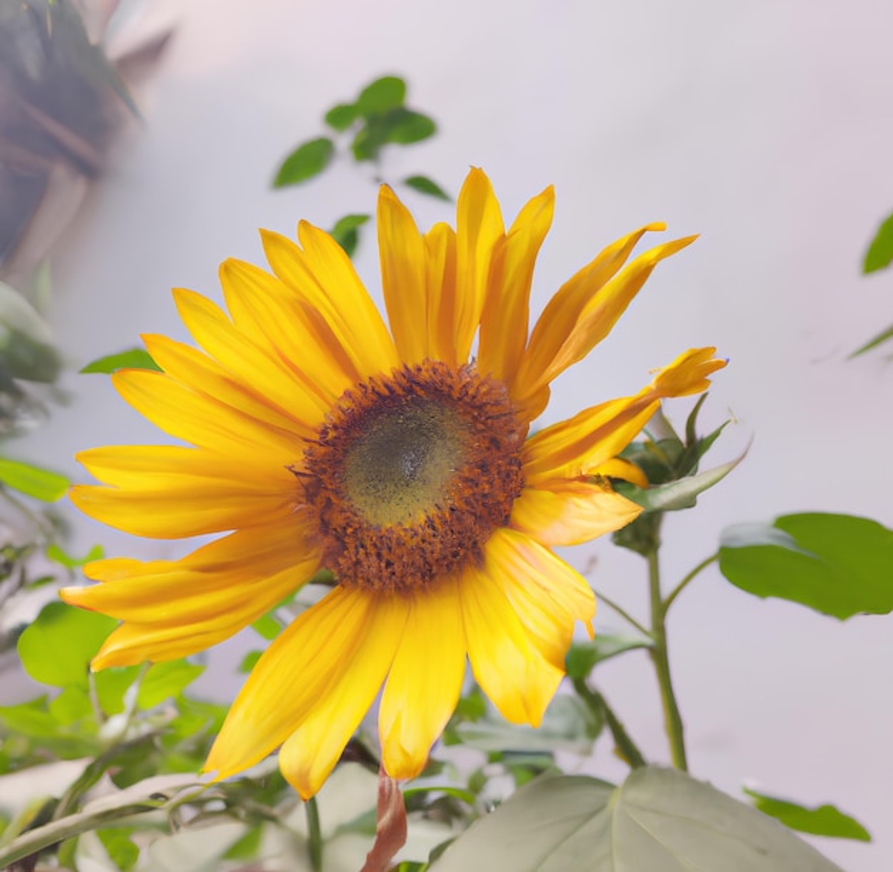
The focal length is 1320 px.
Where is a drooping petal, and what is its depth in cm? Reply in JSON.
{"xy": [194, 594], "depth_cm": 23.1}
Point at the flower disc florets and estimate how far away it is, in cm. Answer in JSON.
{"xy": [414, 475], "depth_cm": 25.5}
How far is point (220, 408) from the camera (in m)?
0.240
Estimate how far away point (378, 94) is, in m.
0.369
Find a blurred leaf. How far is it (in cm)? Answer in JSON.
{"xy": [810, 818], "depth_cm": 28.5}
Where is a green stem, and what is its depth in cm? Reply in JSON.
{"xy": [662, 664], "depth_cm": 25.8}
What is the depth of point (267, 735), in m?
0.221
